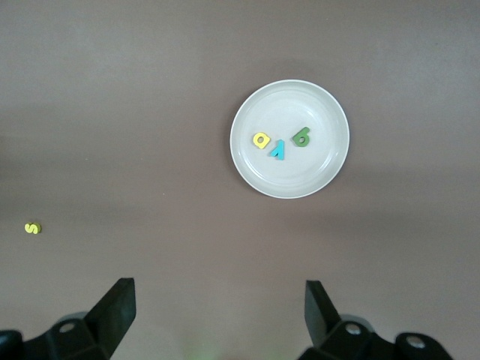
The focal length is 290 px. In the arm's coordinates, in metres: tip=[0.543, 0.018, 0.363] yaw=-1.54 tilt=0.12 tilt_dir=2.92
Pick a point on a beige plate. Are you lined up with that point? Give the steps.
Beige plate: at (247, 160)
Going straight down, the gripper lands at: (239, 169)
Error right in the picture ~ 0.014 m
Error up in the picture ~ 0.013 m
Picture right, in the arm's axes = (cos(yaw), sin(yaw)) = (cos(-1.54), sin(-1.54)) = (0.031, -1.000)
Picture up, in the arm's axes = (-sin(yaw), cos(yaw)) = (1.000, 0.031)
Move = error right * picture right + error up * picture up = 0.014 * (0.031, -1.000) + 0.013 * (1.000, 0.031) = (0.013, -0.014) m
Target = tip + move = (0.543, 0.018) + (0.013, -0.014) = (0.556, 0.004) m
Distance to move = sqrt(0.013**2 + (-0.014)**2) = 0.019 m
Lined up (within 0.02 m)? 0.019 < 0.02, so yes
